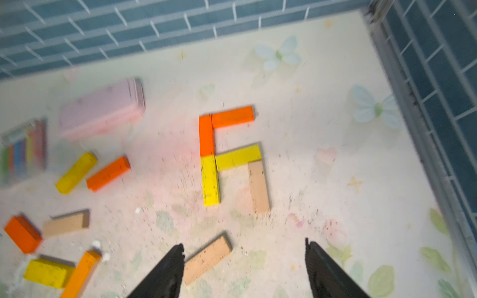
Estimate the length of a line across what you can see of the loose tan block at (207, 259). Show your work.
Physical size ≈ 3.7 cm
Opposite edges: (199, 249), (212, 266)
Size in pixels = sqrt((212 - 199)^2 + (266 - 249)^2) = 21 px
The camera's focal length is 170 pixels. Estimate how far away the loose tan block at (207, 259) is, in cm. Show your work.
Depth = focal length * physical size / size in pixels = 170 * 3.7 / 21 = 30.0 cm
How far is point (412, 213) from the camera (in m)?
0.279
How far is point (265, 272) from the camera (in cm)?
28.1
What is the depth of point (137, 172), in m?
0.368
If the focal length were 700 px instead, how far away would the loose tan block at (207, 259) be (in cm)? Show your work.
Depth = focal length * physical size / size in pixels = 700 * 3.7 / 21 = 123.3 cm
